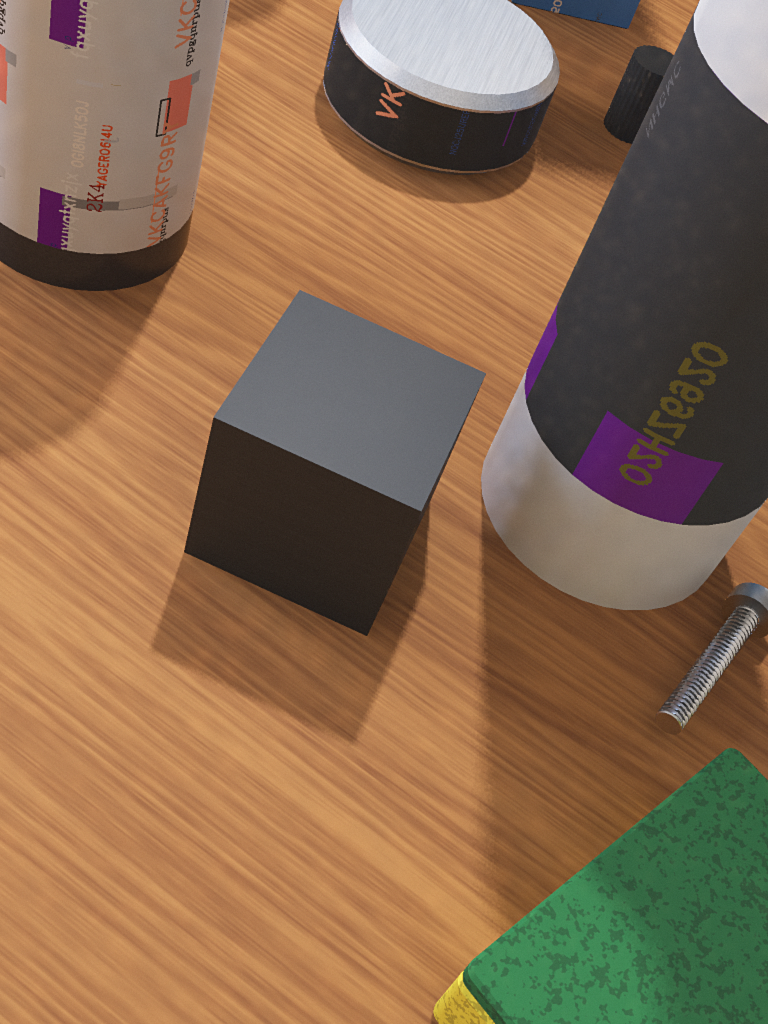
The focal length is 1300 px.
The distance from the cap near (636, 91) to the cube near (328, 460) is 27.8cm.
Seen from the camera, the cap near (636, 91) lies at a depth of 50.9cm.
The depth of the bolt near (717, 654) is 35.4cm.
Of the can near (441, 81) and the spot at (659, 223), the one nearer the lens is the spot at (659, 223).
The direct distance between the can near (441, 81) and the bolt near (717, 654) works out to 22.5cm.
